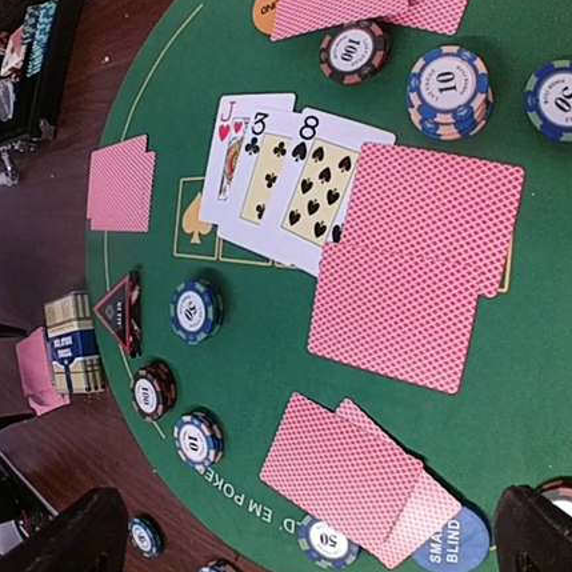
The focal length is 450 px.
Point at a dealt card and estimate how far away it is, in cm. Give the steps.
Location: (314, 190)
Edges: (297, 266), (350, 120)
Span in the image = sqrt((350 - 297)^2 + (266 - 120)^2) = 155 px
Actual span ≈ 8.8 cm
Depth = focal length * actual span / span in the image = 450 * 8.8 / 155 = 25.5 cm
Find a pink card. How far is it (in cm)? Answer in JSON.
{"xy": [346, 476], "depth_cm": 23.7}
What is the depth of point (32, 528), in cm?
49.5
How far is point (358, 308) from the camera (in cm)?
23.8
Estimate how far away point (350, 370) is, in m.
0.242
